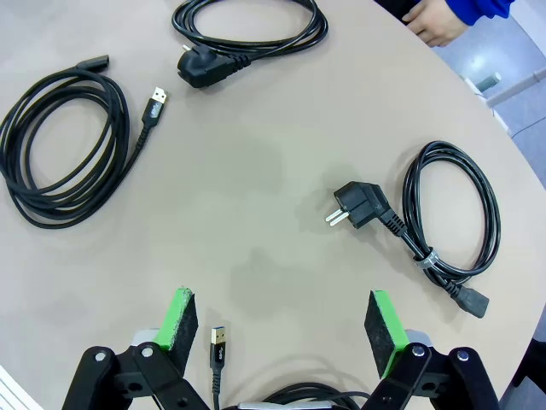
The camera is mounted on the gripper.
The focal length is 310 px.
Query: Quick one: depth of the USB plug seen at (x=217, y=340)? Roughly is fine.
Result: 22 centimeters
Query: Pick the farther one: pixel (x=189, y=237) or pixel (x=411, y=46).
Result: Pixel (x=411, y=46)
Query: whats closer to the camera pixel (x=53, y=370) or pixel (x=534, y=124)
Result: Pixel (x=53, y=370)
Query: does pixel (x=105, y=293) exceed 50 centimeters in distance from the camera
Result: No
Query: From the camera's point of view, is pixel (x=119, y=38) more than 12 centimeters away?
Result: Yes
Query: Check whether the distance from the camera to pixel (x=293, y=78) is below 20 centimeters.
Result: No
